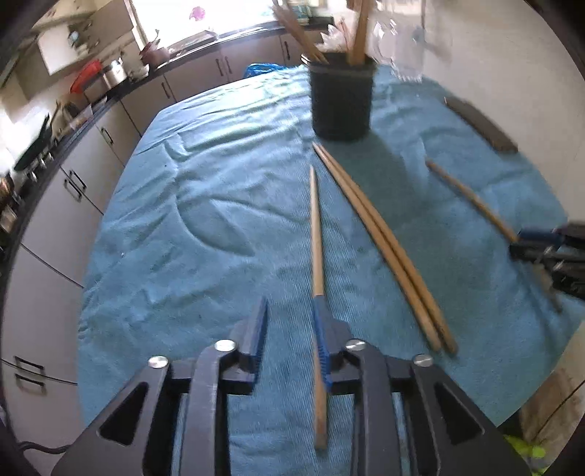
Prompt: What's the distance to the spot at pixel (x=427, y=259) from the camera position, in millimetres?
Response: ~158 mm.

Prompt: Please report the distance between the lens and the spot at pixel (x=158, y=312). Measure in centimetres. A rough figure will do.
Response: ~16 cm.

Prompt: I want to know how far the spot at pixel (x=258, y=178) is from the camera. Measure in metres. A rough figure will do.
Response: ~0.23 m.

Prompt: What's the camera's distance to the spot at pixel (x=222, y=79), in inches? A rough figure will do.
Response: ~42 in.

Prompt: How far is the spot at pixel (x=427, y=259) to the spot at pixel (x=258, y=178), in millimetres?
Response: ~182 mm.

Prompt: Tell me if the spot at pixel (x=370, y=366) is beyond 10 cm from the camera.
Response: Nope.

